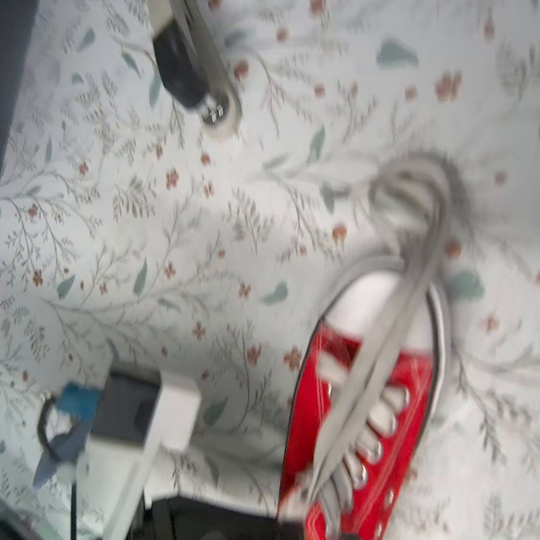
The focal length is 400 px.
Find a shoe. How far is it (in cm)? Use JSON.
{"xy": [379, 340], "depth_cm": 22.2}
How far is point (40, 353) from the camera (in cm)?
44.4
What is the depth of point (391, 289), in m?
0.234
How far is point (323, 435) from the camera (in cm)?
22.6
